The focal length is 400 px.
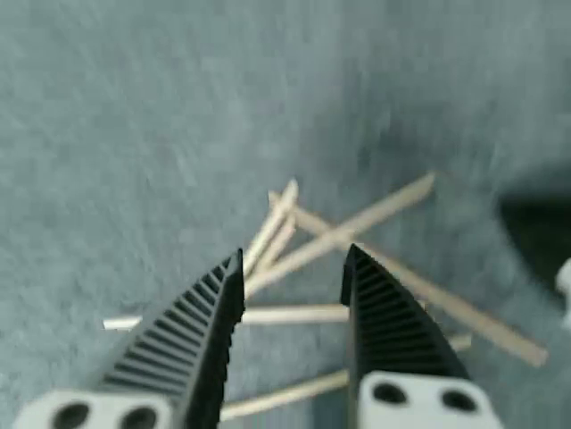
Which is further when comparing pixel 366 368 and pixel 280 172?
pixel 280 172

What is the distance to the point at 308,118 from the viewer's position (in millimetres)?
222

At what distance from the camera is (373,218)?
0.226m

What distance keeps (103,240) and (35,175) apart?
0.056 m

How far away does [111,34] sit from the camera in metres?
0.240

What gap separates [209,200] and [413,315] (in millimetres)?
159

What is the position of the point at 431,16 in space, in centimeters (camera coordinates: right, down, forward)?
(7.8, -9.8, 20.8)

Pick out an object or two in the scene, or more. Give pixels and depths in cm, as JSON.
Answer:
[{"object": "grey felt-covered bench", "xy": [135, 107], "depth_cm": 23.6}]

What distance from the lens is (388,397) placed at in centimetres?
7.4

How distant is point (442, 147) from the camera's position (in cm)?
21.5

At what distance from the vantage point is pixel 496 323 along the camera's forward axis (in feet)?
0.767

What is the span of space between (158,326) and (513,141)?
0.203 meters

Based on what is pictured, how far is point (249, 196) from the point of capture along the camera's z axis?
23.3cm

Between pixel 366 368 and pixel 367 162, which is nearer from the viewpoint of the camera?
pixel 366 368

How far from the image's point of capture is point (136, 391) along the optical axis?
7.7 cm

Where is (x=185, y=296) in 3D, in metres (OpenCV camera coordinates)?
(-0.024, 0.022, 0.105)

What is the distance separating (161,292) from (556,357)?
0.773ft
